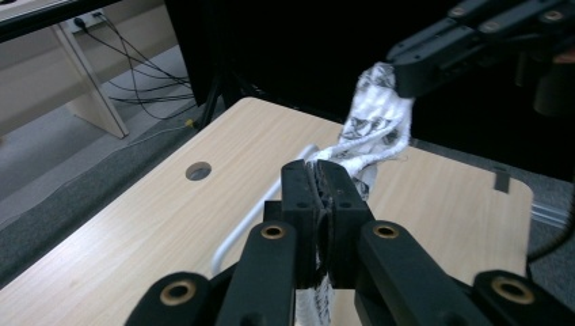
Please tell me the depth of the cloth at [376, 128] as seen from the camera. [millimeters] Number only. 152
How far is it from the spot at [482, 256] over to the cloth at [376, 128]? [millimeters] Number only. 355
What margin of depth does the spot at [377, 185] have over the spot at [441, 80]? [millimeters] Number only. 338
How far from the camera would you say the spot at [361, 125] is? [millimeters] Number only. 156
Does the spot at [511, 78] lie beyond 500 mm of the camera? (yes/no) yes
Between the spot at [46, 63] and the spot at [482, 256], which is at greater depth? spot at [46, 63]
